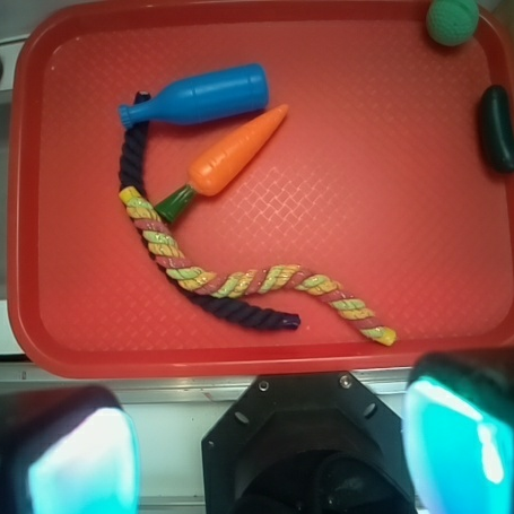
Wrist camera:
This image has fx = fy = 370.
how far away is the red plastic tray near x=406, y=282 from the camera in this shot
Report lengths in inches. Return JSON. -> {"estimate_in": 11}
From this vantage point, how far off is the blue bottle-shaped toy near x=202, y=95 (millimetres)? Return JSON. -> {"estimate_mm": 262}
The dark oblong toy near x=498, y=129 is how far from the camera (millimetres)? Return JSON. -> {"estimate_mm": 273}
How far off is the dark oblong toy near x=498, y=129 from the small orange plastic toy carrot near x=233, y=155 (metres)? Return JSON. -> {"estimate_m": 0.20}
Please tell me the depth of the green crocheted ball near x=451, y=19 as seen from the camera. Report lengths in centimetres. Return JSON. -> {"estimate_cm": 27}
